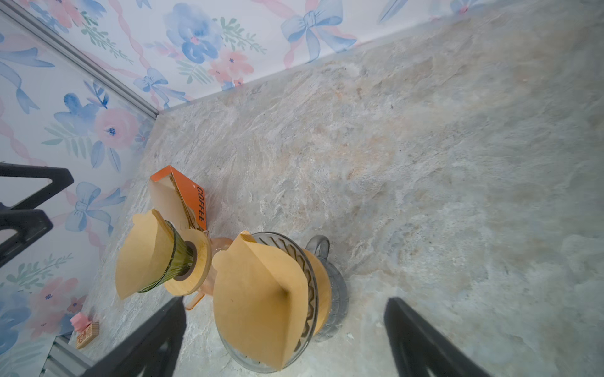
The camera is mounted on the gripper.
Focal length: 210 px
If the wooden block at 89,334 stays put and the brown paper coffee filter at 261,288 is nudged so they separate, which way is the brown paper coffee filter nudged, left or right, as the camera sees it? right
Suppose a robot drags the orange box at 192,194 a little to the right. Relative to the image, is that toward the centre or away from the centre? toward the centre
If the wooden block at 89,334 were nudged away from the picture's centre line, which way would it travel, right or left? left
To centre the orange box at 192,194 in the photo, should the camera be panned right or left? left
